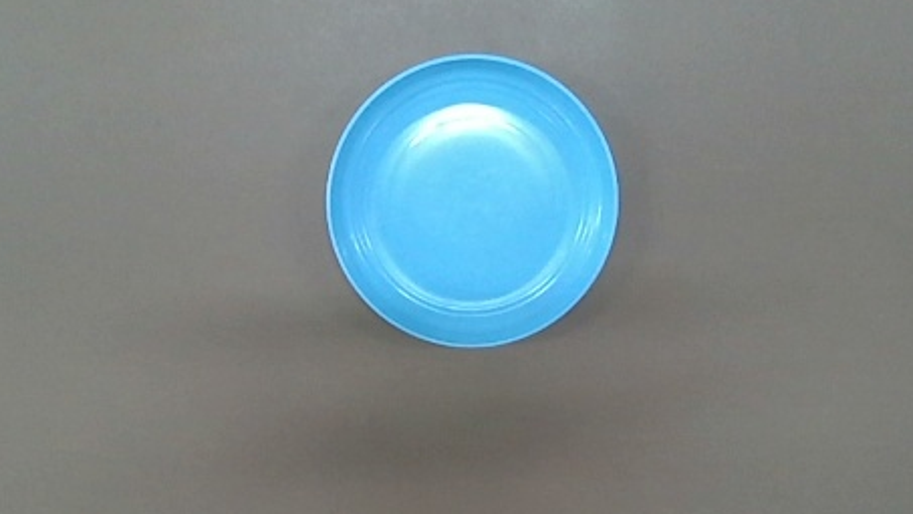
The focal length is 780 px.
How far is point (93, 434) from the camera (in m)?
0.609
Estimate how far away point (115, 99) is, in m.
0.544
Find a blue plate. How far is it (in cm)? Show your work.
Location: (470, 194)
Edges: (327, 200), (617, 200)
Span in the image = 617 − 327 = 290 px
True span ≈ 19.6 cm
Depth = focal length × true span ÷ span in the image = 780 × 19.6 ÷ 290 = 52.7 cm
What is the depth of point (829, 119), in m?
0.529
